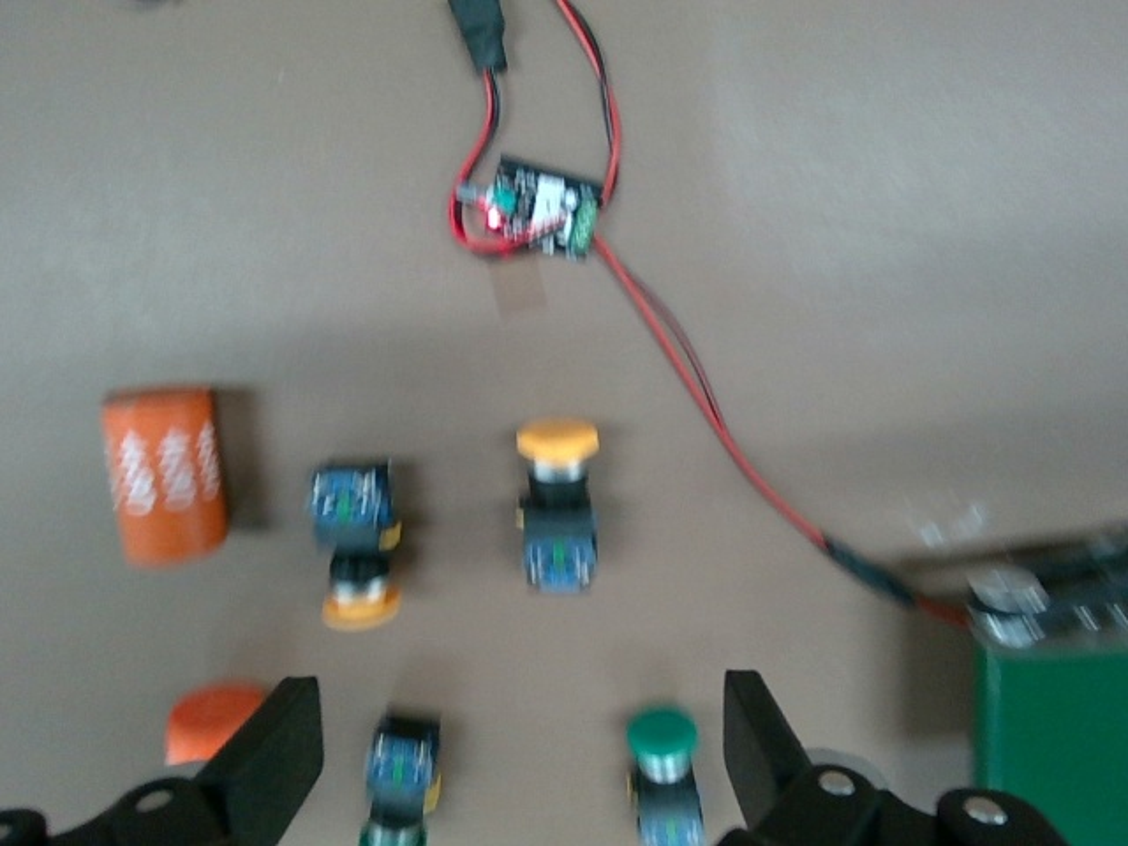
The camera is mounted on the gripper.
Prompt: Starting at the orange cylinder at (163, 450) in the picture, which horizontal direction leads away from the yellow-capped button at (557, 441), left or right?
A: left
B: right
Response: A

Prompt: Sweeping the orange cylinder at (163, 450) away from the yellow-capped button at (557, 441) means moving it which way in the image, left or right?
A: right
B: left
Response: B

